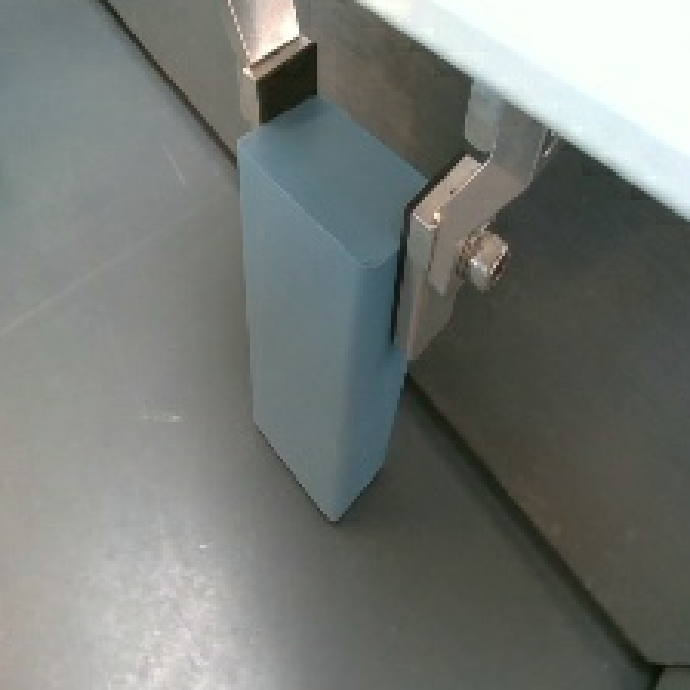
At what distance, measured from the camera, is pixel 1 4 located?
323mm

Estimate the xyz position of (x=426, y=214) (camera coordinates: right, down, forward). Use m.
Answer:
(0.018, -0.022, 0.107)

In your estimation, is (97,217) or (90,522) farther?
(97,217)

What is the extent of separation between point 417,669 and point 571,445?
84mm

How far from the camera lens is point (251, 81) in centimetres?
12.6

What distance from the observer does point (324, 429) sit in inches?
6.14

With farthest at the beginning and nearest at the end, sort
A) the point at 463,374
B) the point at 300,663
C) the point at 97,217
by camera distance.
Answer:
the point at 97,217 → the point at 463,374 → the point at 300,663

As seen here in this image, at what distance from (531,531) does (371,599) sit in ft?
0.231

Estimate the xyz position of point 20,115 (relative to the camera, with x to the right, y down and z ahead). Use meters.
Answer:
(-0.191, -0.102, 0.274)

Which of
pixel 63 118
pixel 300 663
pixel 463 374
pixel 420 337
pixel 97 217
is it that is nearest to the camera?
pixel 420 337

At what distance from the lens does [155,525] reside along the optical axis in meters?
0.179

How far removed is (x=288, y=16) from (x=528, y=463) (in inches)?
5.79

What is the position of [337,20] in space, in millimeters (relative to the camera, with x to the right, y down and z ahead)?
(-4, -115, 226)

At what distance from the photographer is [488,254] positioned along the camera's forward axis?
0.109 meters

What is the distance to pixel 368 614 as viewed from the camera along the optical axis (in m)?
0.175

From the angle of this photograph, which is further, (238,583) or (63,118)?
(63,118)

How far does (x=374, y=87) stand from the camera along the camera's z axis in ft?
0.726

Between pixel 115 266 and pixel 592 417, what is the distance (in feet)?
0.712

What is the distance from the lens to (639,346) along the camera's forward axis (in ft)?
0.553

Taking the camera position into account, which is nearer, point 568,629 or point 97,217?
point 568,629

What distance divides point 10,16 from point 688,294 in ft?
1.330

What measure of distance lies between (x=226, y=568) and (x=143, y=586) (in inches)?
1.17

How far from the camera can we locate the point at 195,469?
0.627 ft
